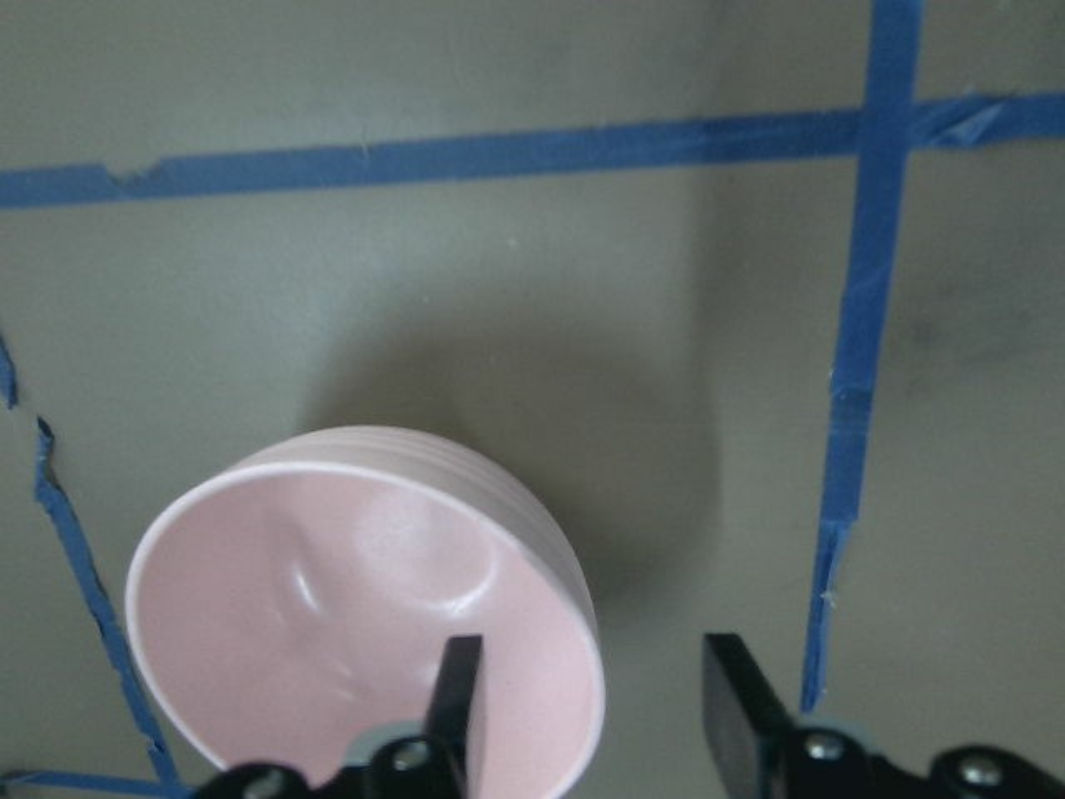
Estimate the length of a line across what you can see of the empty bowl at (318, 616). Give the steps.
True size ≈ 11.3 cm
Edges: (127, 586), (596, 627)
Apparent size = √((596 − 127)² + (627 − 586)²) = 471 px
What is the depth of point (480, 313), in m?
0.20
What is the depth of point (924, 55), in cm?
16.0
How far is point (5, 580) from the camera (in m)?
0.27
